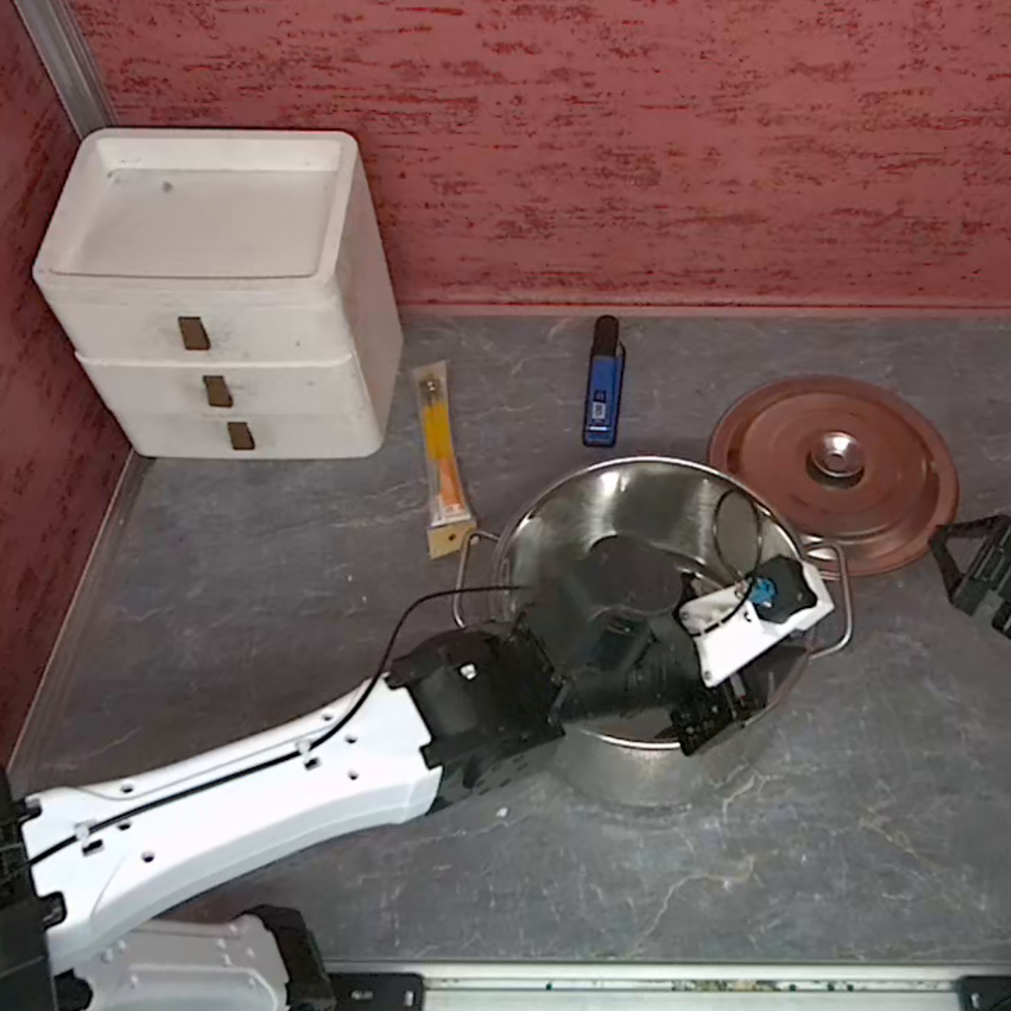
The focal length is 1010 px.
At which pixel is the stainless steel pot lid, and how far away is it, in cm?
(861, 465), 106.8 cm
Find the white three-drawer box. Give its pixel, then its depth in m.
(219, 292), 0.914 m
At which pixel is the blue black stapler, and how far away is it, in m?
(608, 354), 1.133 m
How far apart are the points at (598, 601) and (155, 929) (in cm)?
31.1
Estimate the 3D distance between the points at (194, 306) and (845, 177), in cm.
68.7
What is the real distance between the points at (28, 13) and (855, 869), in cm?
106.4
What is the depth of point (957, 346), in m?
1.210
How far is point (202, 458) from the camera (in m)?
1.081
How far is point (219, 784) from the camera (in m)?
0.465
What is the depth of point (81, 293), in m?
0.924
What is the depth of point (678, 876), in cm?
82.6
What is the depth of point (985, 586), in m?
0.623
